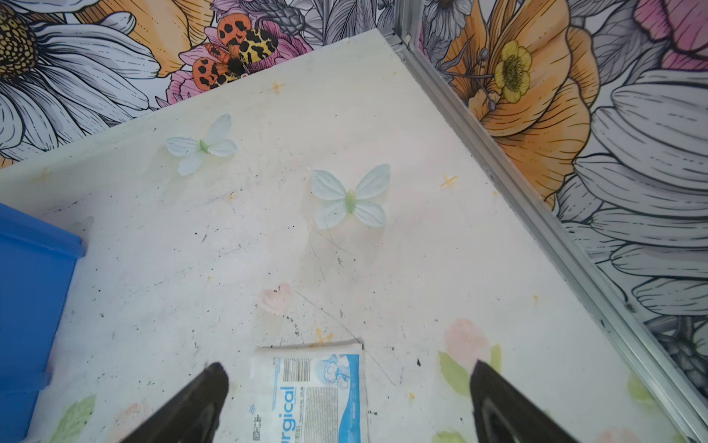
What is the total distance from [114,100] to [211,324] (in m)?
0.39

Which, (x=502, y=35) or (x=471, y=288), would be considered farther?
(x=502, y=35)

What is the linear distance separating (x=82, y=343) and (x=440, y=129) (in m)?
0.49

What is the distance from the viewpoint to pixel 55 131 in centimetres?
39.9

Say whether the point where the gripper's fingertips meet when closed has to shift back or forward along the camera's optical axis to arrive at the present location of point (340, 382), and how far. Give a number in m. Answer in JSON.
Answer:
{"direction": "forward", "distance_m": 0.135}

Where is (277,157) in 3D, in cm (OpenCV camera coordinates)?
(-9.8, -9.7, 34.7)

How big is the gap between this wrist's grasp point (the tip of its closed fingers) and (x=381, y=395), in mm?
164

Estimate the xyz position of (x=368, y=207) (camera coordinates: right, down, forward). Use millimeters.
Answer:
(26, -27, 303)

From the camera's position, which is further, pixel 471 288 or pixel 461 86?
pixel 461 86

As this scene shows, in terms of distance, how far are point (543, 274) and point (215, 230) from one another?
374 mm

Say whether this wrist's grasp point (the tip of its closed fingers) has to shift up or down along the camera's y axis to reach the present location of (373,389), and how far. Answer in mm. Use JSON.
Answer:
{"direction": "down", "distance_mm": 86}

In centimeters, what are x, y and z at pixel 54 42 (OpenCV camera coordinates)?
(-38.0, -23.2, 32.3)

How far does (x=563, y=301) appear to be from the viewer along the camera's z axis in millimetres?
243

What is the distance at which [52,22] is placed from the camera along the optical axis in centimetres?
30.9

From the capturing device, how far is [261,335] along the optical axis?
0.847 ft

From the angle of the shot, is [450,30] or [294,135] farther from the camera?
[450,30]

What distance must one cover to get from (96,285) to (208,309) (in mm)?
153

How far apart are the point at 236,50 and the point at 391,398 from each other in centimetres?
50.7

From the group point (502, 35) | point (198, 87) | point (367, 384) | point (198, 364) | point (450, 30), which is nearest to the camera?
point (367, 384)

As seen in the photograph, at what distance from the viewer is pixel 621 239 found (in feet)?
0.88

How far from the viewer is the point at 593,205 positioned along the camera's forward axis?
0.28m

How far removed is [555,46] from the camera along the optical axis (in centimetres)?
26.1

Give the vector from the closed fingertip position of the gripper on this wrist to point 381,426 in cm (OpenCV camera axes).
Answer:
(3.1, 11.0, 12.5)

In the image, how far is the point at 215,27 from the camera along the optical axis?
0.37 m

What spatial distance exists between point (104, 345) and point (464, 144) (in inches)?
18.75

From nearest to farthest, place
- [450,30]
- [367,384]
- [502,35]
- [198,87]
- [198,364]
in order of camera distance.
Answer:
[367,384]
[198,364]
[502,35]
[450,30]
[198,87]

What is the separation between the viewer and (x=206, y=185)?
340 millimetres
